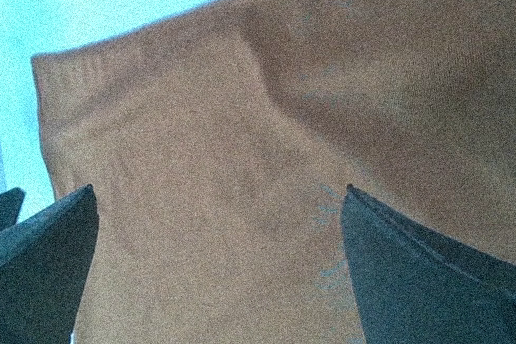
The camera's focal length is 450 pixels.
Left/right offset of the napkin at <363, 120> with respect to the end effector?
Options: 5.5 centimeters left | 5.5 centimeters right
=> 5.5 centimeters right
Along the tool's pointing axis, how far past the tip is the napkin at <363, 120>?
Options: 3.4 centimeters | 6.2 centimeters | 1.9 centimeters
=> 3.4 centimeters
